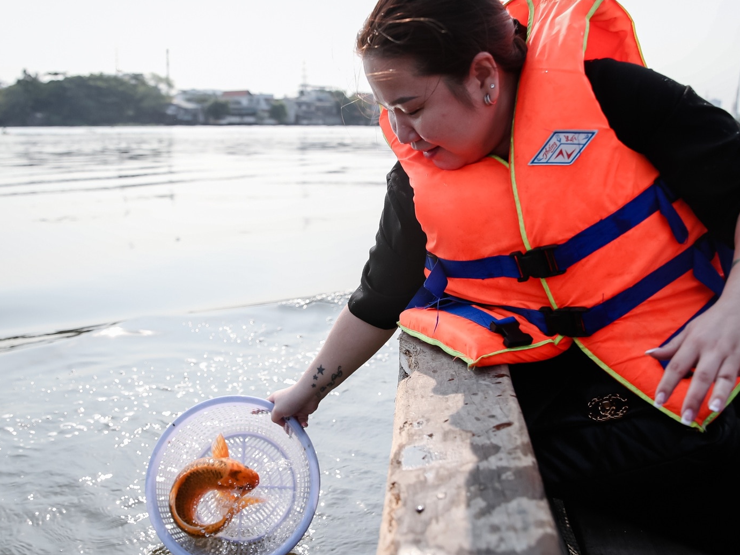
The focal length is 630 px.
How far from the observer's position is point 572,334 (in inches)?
67.1

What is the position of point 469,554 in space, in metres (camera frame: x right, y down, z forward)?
(0.14, 0.38, 0.87)

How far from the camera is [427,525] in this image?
93 cm

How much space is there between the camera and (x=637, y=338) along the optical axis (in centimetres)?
161

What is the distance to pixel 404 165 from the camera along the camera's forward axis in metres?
2.04

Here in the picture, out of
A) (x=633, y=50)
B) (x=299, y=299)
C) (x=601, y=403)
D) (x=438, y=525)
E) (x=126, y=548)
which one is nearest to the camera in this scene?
(x=438, y=525)

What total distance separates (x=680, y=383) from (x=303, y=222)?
748 cm

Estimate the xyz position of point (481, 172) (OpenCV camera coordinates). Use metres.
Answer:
(0.32, -0.30, 1.82)

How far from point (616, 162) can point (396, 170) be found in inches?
28.5

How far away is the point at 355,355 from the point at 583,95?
105cm

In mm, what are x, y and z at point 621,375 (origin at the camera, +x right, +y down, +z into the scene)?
(629, 247, 1602)

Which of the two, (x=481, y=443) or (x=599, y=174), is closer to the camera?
(x=481, y=443)

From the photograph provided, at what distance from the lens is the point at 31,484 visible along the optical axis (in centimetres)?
288

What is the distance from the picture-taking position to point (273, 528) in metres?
2.14

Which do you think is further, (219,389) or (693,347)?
(219,389)

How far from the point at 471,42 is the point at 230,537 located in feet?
5.71

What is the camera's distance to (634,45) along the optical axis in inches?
76.9

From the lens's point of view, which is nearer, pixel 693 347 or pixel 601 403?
pixel 693 347

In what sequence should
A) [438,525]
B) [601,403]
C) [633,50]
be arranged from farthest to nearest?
1. [633,50]
2. [601,403]
3. [438,525]

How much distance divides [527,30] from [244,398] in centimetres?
151

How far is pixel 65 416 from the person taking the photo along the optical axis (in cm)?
346

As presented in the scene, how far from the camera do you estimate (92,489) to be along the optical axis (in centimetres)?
284

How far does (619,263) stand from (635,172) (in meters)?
0.25
